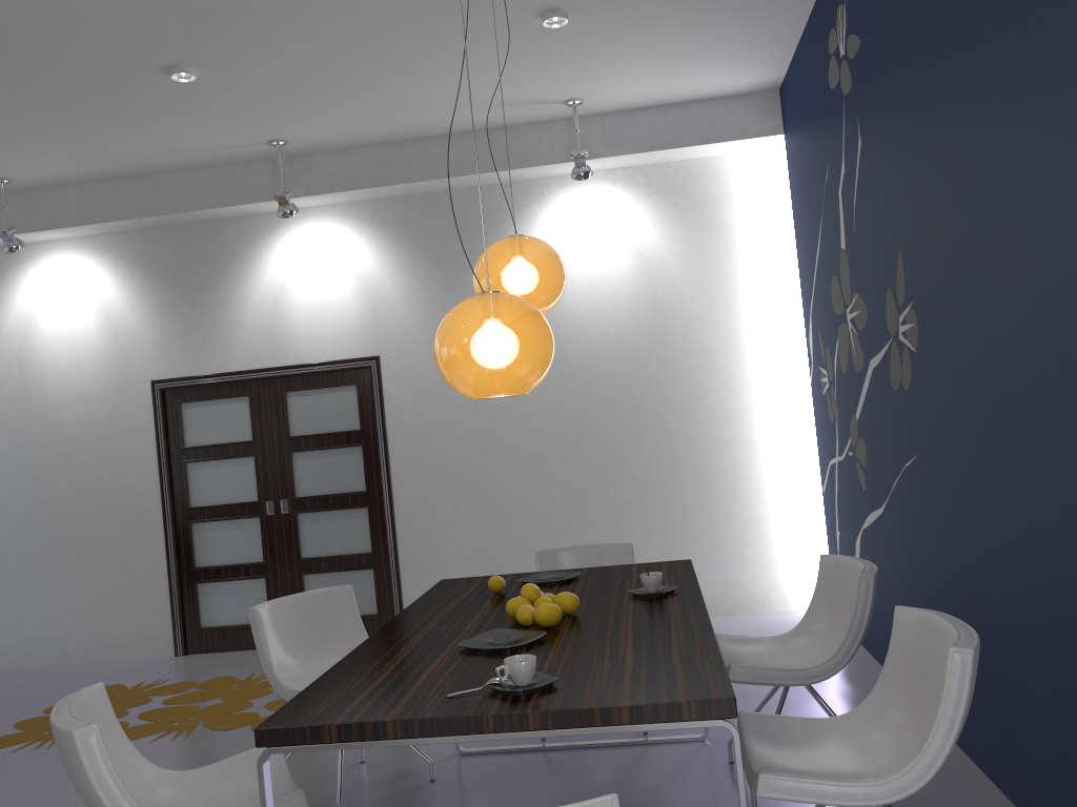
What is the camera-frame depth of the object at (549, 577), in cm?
391.5
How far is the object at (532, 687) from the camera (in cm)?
233.1
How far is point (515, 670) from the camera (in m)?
2.291
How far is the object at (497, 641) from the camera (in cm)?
283.6
